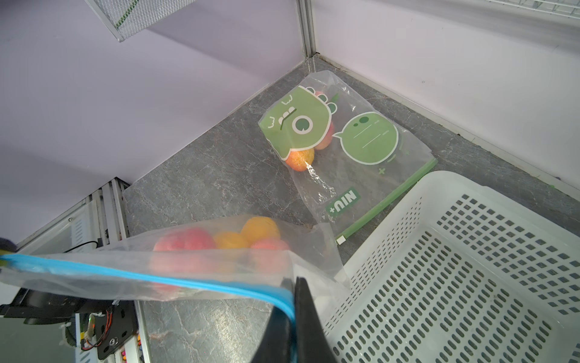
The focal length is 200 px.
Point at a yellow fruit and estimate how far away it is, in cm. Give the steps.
Pixel: (301, 159)
Opposite edges: (286, 163), (313, 158)
Size in the image = sqrt((313 - 286)^2 + (163 - 158)^2) = 27 px
Real size ≈ 6.0 cm
Depth = focal length * real size / size in the image = 200 * 6.0 / 27 = 44.4 cm
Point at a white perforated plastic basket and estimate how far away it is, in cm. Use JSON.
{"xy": [464, 273], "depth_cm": 31.2}
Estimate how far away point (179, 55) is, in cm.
51.1
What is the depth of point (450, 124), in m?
0.45
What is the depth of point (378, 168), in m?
0.43
